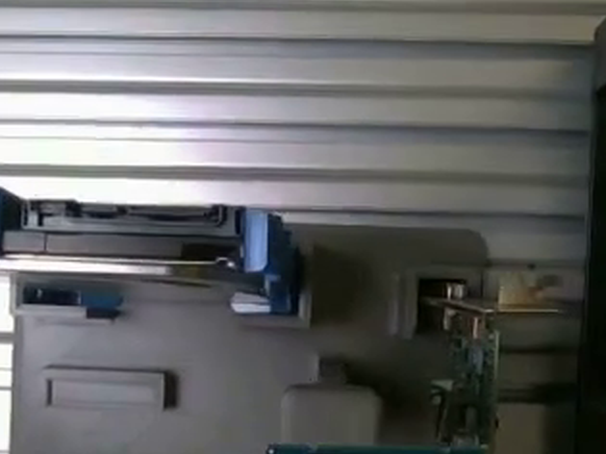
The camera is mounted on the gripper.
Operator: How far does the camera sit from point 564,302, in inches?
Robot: 13.8 in.
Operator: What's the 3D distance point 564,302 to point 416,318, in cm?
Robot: 8.6 cm.
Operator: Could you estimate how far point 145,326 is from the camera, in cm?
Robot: 34.8 cm.
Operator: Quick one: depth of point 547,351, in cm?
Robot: 34.8 cm.
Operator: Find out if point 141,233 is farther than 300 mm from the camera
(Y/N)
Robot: N.
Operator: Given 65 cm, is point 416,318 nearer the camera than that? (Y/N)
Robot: Y.
